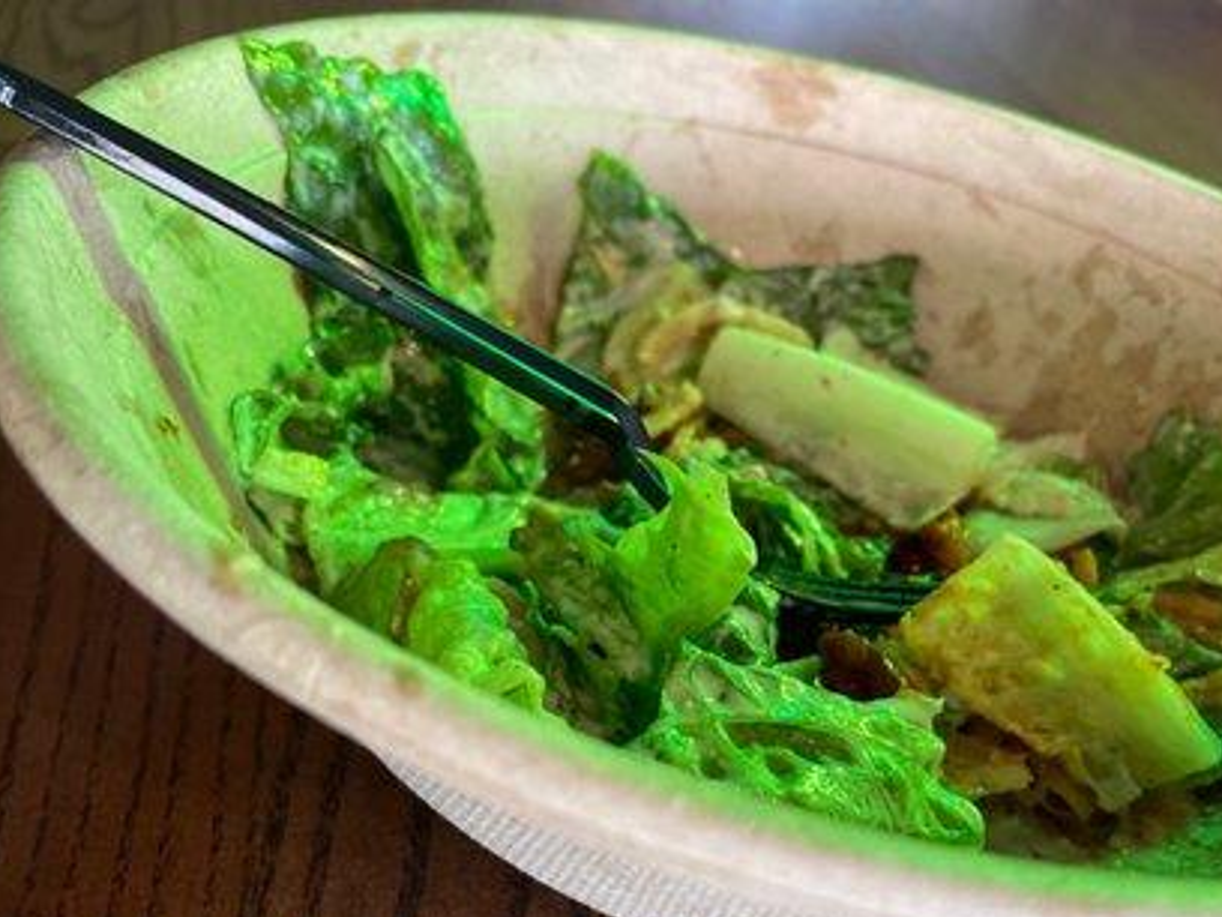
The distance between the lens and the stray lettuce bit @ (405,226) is 34 centimeters.
